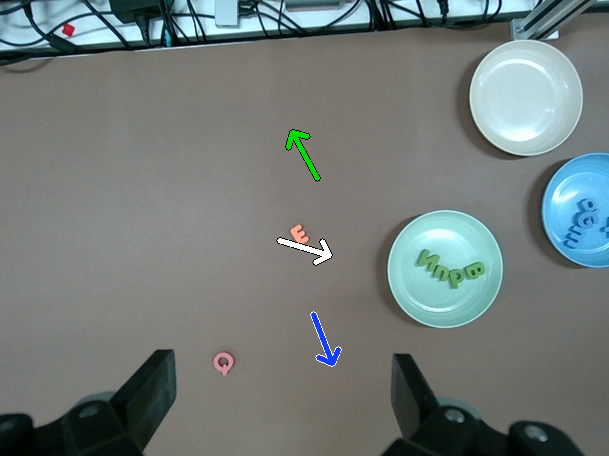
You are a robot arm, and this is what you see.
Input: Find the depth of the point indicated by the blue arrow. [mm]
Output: Along the camera's viewing axis, the point indicated by the blue arrow is 634 mm out.
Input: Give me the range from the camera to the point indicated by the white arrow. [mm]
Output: In this image, the depth of the point indicated by the white arrow is roughly 635 mm.
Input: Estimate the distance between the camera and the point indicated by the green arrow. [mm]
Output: From the lens, the point indicated by the green arrow is about 633 mm away.
